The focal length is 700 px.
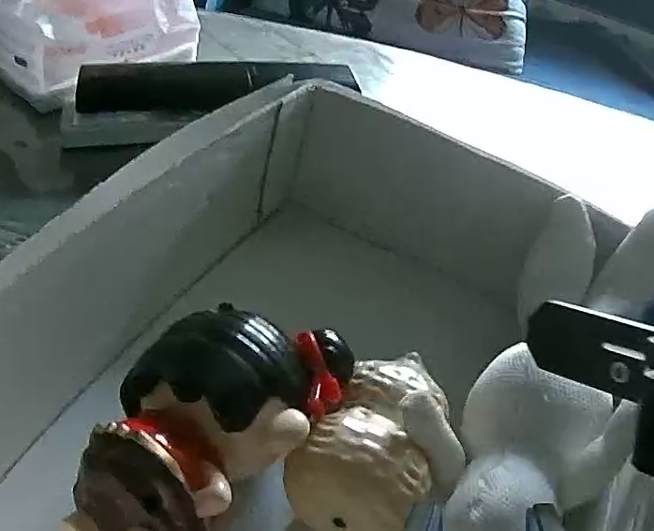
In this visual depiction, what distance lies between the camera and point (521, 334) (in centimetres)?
30.3

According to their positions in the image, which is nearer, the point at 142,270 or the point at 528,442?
the point at 528,442

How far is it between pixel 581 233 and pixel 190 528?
191mm

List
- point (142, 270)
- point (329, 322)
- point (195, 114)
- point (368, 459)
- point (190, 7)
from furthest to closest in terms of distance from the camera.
point (190, 7), point (195, 114), point (329, 322), point (142, 270), point (368, 459)

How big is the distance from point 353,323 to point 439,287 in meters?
0.051

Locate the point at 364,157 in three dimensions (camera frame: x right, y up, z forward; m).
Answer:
(0.016, 0.050, 0.319)

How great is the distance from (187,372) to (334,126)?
160mm

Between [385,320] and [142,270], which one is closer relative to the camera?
[142,270]

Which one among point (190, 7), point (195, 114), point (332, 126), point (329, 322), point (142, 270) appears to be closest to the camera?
point (142, 270)

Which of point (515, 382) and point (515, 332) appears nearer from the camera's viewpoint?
point (515, 382)

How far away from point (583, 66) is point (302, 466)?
63.73 inches

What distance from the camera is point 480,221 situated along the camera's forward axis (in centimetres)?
30.4

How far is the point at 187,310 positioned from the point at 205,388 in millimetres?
93

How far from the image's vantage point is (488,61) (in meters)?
1.428

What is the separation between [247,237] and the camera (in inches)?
12.78

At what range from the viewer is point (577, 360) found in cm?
15.8

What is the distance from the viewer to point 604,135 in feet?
1.671

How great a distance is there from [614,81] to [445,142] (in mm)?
1488

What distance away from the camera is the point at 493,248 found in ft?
1.004

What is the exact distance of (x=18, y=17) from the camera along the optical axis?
362 mm

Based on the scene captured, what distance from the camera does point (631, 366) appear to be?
143mm

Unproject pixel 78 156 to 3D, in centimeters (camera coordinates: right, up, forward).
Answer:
(-13.7, 6.0, 35.9)

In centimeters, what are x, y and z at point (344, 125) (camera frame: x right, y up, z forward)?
(0.6, 6.4, 31.6)
